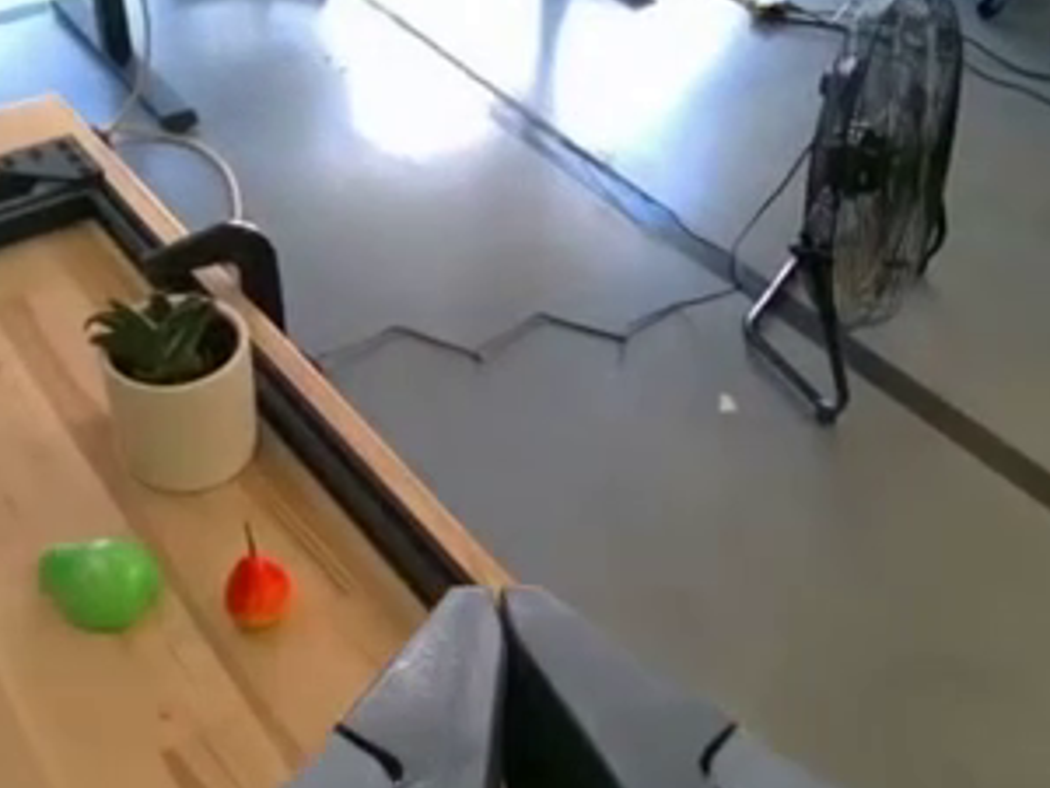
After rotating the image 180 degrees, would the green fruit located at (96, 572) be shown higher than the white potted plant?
Yes.
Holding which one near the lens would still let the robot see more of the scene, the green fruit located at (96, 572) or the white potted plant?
The green fruit.
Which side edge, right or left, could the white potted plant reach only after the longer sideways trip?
Right.
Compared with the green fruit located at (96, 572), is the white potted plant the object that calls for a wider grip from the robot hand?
Yes.
